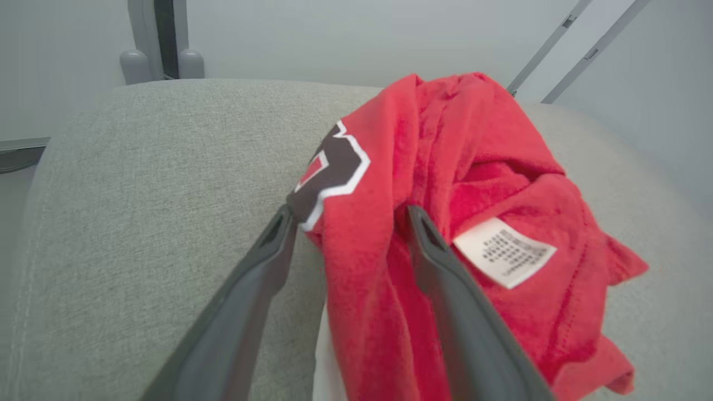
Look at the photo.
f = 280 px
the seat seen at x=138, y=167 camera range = 6.5 inches.
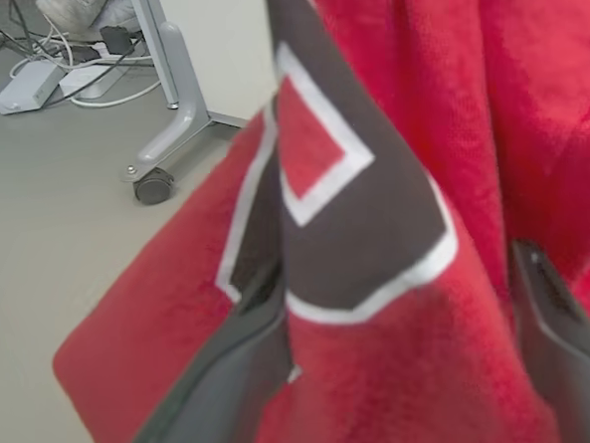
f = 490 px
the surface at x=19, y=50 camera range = 55.3 inches.
